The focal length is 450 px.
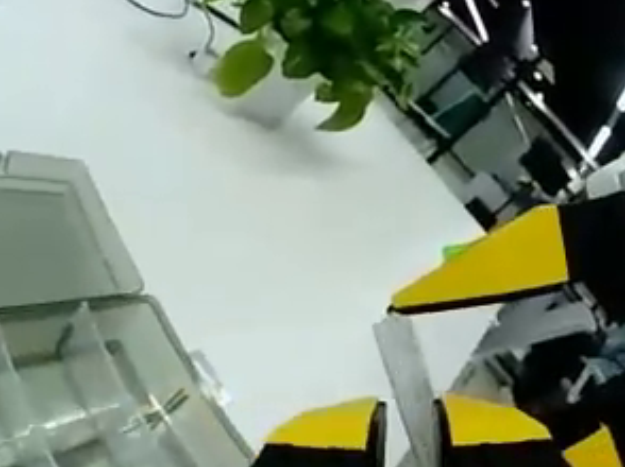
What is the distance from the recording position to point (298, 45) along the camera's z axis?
58.4 cm

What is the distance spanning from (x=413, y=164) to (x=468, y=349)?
0.924 m

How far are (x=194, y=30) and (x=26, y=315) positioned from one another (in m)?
0.706

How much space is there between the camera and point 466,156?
523.0cm

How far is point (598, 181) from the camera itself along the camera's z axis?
102 mm

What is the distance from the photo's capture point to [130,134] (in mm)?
416

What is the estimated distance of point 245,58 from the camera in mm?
579

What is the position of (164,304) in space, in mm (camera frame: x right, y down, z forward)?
(-110, 52, 315)

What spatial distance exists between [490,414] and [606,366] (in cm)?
253.1

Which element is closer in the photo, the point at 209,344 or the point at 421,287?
the point at 421,287

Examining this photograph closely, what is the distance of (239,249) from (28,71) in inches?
10.74

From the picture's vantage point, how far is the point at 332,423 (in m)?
0.097

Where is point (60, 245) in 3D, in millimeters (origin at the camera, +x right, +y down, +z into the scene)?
(-157, 10, 246)

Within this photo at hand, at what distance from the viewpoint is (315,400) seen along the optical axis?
35.7 cm

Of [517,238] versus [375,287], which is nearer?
[517,238]

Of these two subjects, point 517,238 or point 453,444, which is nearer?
point 453,444

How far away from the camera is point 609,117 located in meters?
4.357
